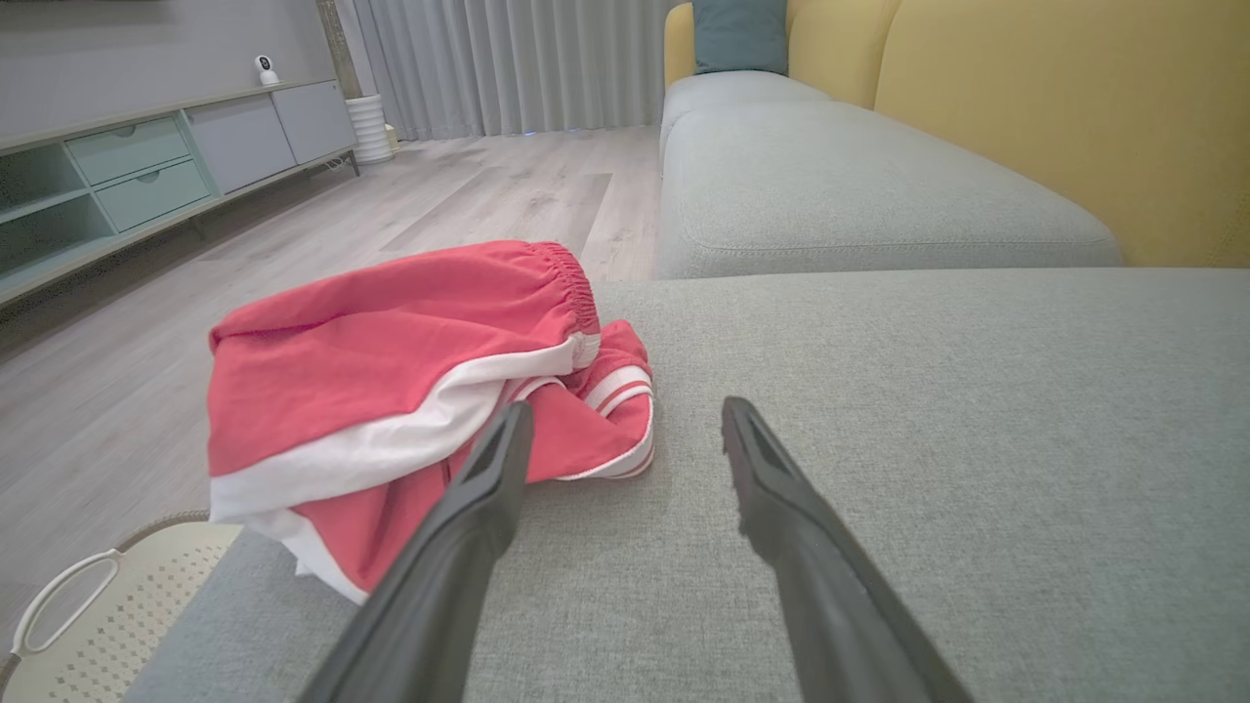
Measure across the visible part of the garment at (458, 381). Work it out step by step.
Real size ~ 16.9 cm
Edges: (210, 496), (597, 318)
Apparent size = sqrt((597 - 210)**2 + (496 - 318)**2) = 426 px
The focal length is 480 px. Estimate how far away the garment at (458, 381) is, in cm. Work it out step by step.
Distance from the camera = focal length * real size / apparent size = 480 * 16.9 / 426 = 19.0 cm
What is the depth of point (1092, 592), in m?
0.17
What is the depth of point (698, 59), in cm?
232.5
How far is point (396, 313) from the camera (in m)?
0.20
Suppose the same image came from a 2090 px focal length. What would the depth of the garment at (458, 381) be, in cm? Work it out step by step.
Distance from the camera = focal length * real size / apparent size = 2090 * 16.9 / 426 = 82.9 cm
